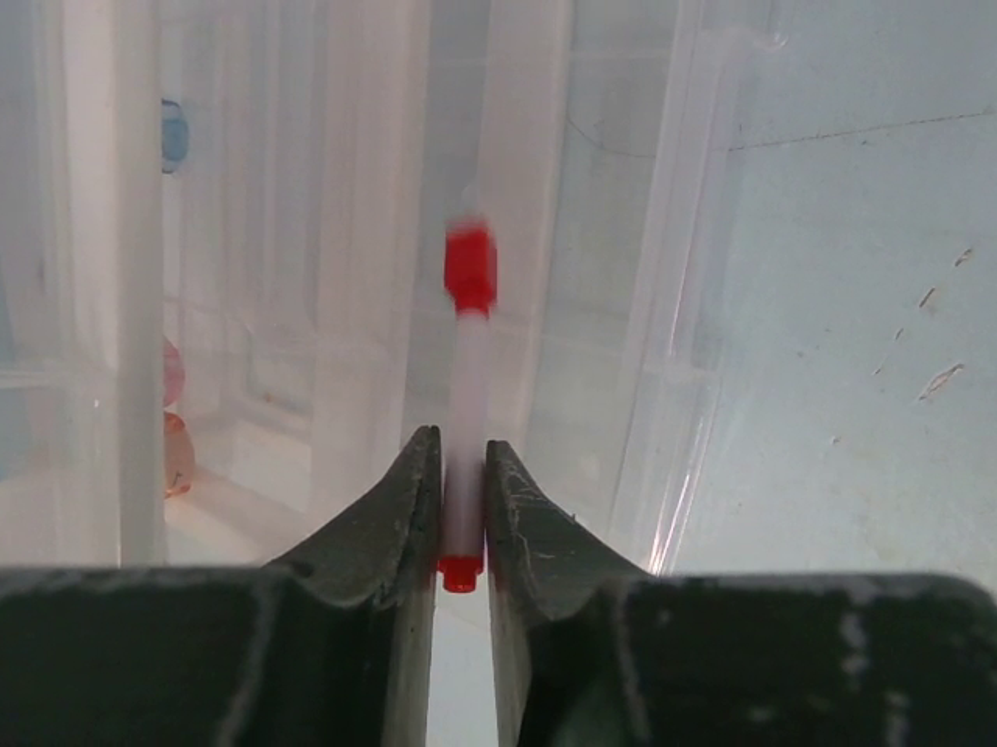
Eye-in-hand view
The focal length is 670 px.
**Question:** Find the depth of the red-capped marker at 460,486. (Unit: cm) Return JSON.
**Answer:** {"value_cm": 13.2}

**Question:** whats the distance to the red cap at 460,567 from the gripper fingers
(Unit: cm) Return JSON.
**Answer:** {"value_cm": 2.9}

